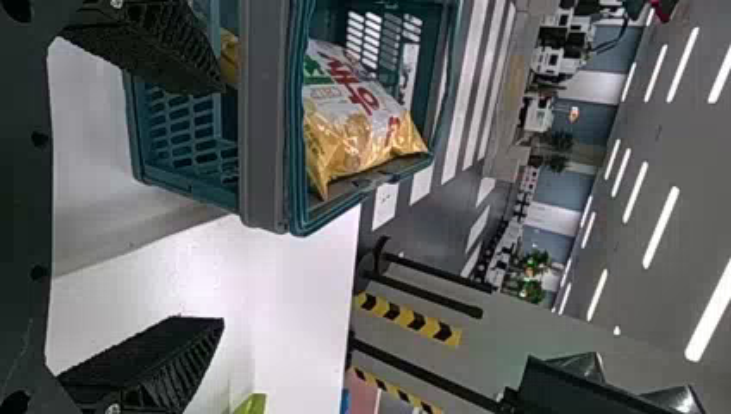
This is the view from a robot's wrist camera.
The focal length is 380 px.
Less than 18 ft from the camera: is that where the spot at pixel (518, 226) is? No
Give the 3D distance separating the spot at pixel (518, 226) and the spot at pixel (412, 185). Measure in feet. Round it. Roughly 35 ft.
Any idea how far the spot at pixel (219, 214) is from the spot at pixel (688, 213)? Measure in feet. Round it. My estimate is 19 ft.
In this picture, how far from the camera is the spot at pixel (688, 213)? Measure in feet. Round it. About 15 ft from the camera.
